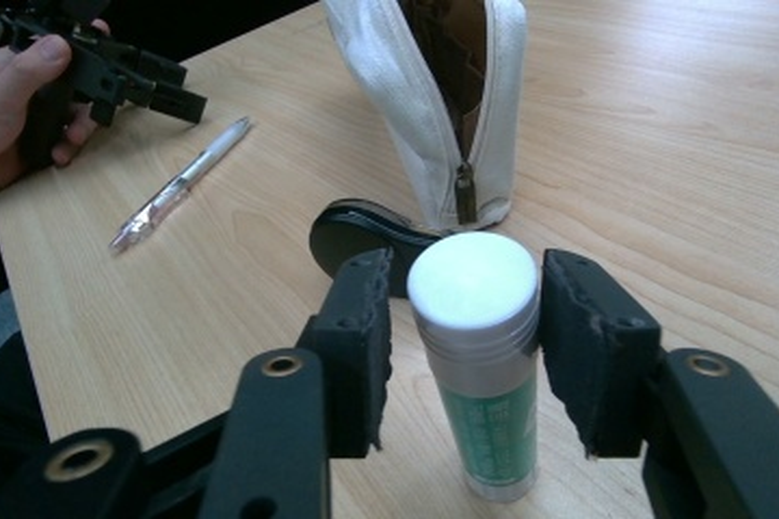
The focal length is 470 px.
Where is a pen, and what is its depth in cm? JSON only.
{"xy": [143, 221], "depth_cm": 29.0}
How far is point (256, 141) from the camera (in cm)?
35.3
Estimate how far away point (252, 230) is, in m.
0.28
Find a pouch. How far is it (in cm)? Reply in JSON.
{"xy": [433, 50], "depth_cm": 29.9}
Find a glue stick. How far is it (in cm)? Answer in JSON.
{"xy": [470, 284], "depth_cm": 8.7}
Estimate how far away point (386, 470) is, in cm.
16.5
